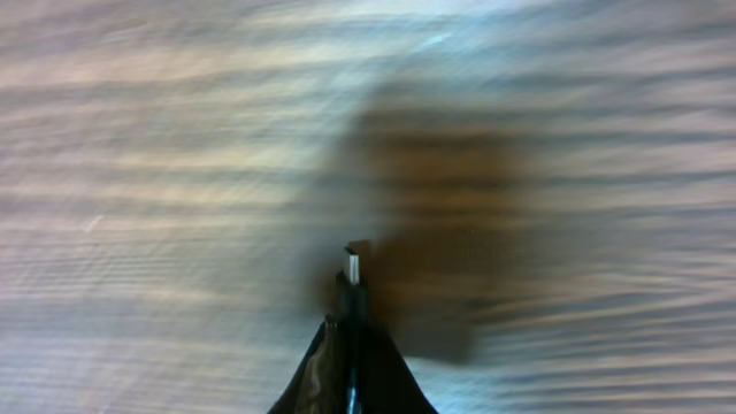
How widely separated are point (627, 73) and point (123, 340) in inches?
5.99

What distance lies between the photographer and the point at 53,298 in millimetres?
116

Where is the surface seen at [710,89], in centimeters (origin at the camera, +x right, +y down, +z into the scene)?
(7.1, -2.4, 7.6)

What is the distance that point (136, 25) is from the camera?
0.310ft

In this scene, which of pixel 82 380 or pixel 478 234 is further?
pixel 82 380

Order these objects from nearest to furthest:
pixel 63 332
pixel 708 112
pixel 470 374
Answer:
1. pixel 708 112
2. pixel 470 374
3. pixel 63 332

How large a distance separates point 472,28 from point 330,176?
0.153ft

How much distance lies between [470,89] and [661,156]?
4.3 centimetres

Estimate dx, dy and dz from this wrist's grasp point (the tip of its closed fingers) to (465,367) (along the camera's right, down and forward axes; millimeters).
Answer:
(26, 7, 2)

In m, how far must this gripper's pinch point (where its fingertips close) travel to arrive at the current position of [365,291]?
0.013

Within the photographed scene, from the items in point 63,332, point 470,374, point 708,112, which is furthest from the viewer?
point 63,332

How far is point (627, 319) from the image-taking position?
0.087m

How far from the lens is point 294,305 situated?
10.2cm

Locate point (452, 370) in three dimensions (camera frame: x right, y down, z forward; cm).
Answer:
(2.3, 4.3, 9.7)

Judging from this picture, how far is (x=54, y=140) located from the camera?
10.5cm

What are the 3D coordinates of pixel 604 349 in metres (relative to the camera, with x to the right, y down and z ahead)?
(0.058, 0.035, 0.089)

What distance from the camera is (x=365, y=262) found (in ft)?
0.315

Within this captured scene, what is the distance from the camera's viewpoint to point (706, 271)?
0.082 m

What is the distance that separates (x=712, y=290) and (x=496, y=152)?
0.057 m

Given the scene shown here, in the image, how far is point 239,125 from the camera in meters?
0.095

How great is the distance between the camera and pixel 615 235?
8.4cm

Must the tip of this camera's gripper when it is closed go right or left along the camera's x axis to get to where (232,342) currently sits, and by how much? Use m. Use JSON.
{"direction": "left", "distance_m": 0.038}

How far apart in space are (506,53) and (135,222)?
0.350 feet

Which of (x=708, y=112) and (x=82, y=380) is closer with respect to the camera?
(x=708, y=112)

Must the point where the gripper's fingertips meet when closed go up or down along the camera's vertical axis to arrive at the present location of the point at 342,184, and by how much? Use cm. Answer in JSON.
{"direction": "up", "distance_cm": 4.0}

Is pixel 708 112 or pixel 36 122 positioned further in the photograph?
pixel 36 122

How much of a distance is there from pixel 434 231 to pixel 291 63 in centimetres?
5.3
